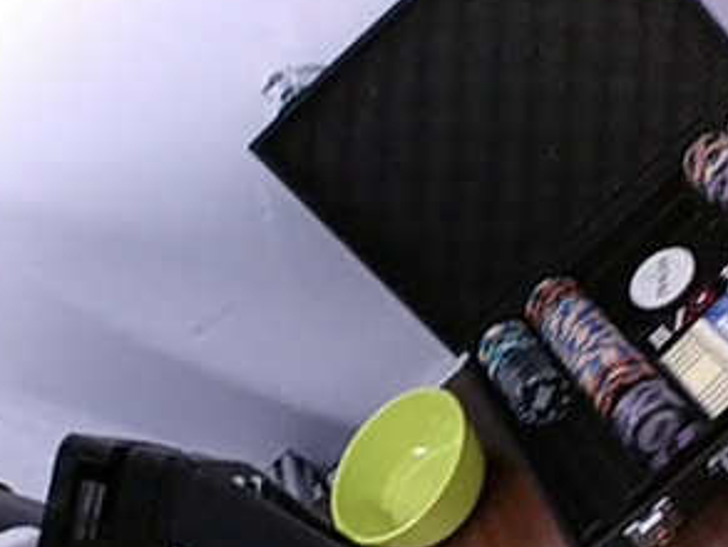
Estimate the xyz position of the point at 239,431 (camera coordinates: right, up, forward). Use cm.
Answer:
(-10.6, -13.3, 70.5)

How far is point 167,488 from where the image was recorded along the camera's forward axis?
0.590ft

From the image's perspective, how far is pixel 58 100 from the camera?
0.56 m

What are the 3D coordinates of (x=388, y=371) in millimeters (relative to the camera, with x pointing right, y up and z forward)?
(21, -83, 707)

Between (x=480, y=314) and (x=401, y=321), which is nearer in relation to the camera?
(x=480, y=314)

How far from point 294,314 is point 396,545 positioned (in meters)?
0.23

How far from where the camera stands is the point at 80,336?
640 millimetres

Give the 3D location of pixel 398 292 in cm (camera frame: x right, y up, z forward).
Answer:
(2.4, -1.3, 58.2)

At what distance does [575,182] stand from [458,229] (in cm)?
8.7

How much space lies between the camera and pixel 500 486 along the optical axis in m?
0.52

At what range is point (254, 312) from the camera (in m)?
0.66

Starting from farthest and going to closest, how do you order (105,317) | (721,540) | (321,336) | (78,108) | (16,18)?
(321,336), (105,317), (78,108), (16,18), (721,540)

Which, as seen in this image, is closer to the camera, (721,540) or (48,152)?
(721,540)

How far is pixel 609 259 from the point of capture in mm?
551

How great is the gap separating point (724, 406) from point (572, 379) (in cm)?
11.7

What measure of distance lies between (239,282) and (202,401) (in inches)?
4.44

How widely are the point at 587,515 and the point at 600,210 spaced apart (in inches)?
8.82

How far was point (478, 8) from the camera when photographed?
0.55 meters

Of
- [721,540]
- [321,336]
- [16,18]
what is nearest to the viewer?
[721,540]

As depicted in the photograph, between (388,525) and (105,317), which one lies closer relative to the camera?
(388,525)

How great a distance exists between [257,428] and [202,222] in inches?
7.60

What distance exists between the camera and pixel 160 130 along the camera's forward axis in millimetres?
586

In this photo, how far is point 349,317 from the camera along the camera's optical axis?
2.219 feet
